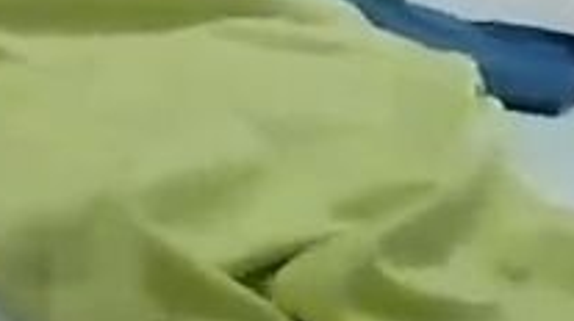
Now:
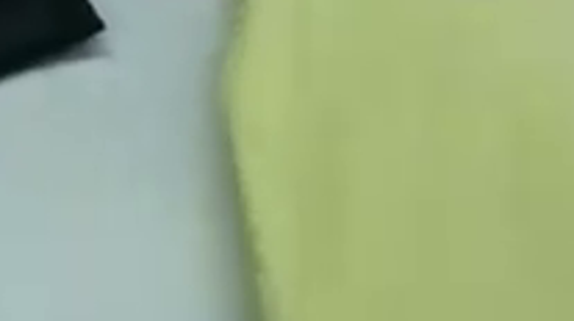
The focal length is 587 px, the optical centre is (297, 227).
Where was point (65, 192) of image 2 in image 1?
out of view
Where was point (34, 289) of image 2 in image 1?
out of view
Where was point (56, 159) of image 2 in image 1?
out of view
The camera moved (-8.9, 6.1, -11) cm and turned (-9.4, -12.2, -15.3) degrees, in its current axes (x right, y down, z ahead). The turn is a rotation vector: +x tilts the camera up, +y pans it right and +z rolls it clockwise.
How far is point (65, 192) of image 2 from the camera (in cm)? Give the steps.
Match in image 1: out of view, so can't triangulate
Depth ≈ 18.0 cm
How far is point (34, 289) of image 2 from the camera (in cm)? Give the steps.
Match in image 1: out of view, so can't triangulate
Depth ≈ 16.1 cm
